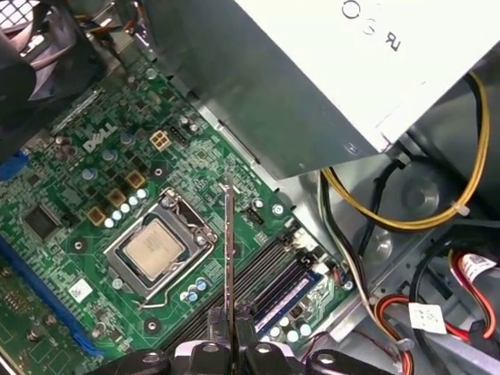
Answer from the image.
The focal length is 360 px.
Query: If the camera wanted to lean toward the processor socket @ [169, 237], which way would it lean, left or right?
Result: Left
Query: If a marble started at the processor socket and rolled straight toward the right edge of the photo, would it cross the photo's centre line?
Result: Yes
